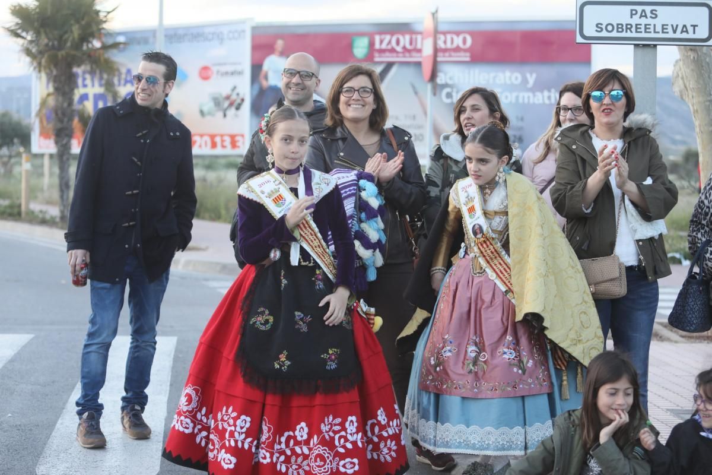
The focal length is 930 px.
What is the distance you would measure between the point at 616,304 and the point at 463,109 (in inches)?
55.9

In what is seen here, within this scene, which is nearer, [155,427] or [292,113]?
[292,113]

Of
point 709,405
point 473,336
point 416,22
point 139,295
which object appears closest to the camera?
point 709,405

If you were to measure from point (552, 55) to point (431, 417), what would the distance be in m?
23.4

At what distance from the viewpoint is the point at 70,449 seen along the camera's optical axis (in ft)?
17.4

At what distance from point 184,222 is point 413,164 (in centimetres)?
145

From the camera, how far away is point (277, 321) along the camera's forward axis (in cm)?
438

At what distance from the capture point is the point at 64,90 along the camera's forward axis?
22.3 metres

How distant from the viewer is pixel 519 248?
4.64 meters

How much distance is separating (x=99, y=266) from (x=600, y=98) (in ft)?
9.47

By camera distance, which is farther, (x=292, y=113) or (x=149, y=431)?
(x=149, y=431)

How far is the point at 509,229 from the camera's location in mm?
4699

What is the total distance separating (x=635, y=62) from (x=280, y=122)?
2.50m

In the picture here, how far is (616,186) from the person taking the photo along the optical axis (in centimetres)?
479

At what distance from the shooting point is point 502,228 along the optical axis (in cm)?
479

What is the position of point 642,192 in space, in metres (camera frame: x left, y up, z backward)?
(-1.44, 0.23, -4.68)

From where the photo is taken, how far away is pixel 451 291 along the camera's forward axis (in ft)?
15.8

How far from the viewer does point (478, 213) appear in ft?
15.6

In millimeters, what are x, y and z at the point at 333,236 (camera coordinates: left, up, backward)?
(109, 7, -4582)

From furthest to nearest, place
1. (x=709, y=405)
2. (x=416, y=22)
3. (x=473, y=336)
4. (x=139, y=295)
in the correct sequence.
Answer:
(x=416, y=22), (x=139, y=295), (x=473, y=336), (x=709, y=405)

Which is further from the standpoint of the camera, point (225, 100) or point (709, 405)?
point (225, 100)

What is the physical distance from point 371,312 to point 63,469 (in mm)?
1844

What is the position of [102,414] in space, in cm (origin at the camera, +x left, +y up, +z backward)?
(164, -115, -607)
